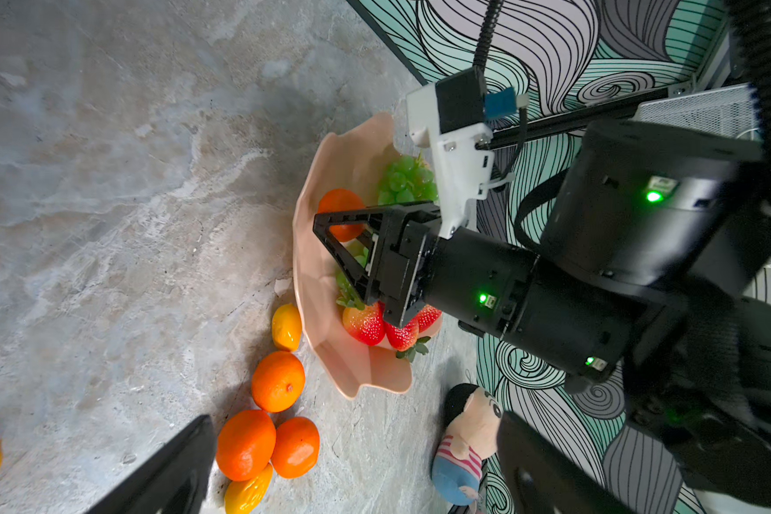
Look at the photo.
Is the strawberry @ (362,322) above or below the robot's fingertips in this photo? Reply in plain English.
In the photo, the strawberry @ (362,322) is above the robot's fingertips.
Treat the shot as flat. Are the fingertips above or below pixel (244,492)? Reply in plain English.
In the shot, the fingertips are above pixel (244,492).
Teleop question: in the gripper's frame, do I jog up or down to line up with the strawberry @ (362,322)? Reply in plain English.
Shift down.
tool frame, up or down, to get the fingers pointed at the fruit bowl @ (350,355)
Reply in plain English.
The gripper should go down.
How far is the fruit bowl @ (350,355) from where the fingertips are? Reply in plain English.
Around 20 cm to the fruit bowl @ (350,355).
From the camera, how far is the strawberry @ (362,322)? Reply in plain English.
It's 29 cm away.
